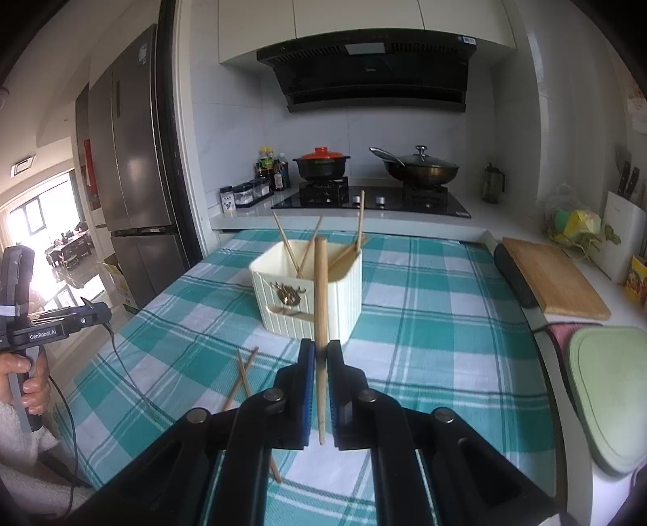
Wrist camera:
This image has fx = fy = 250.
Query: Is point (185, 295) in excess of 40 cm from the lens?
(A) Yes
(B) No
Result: A
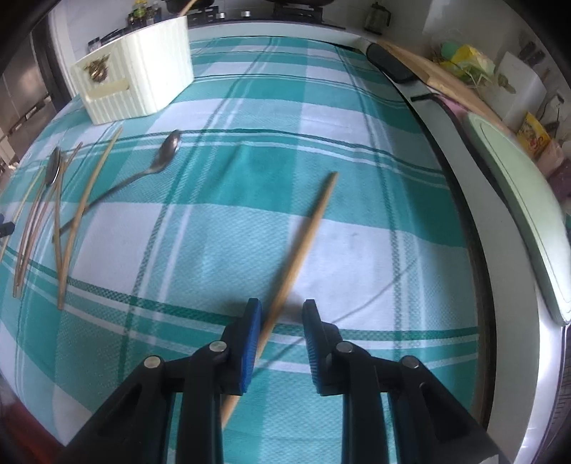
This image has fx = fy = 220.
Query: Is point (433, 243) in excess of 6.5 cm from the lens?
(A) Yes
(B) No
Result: A
